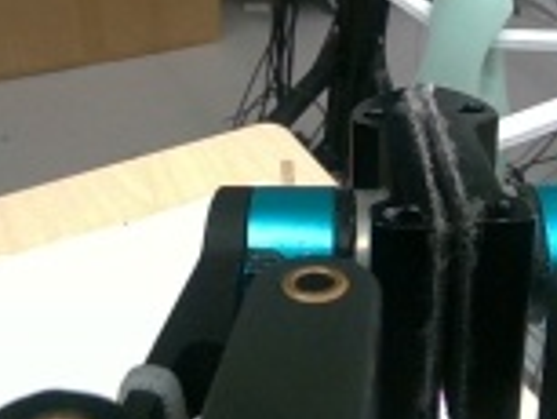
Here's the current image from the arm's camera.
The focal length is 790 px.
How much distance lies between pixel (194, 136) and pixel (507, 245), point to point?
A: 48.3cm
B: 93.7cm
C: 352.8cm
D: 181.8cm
D: 181.8cm
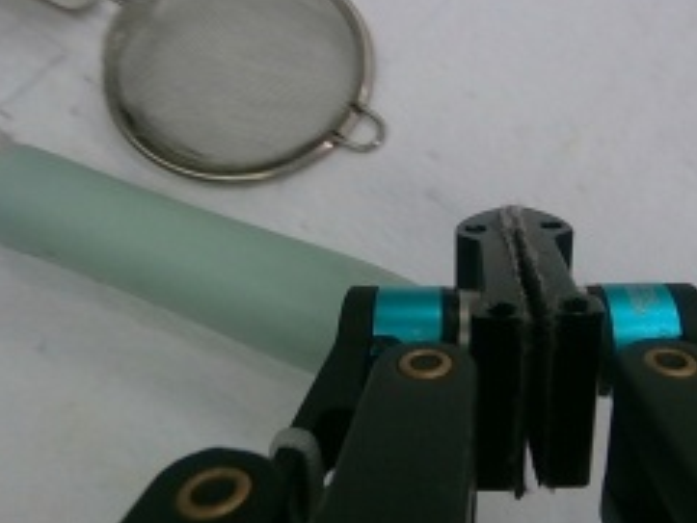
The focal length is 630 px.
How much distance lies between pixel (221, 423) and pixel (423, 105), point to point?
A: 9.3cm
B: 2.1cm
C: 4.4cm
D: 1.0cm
A: 9.3cm
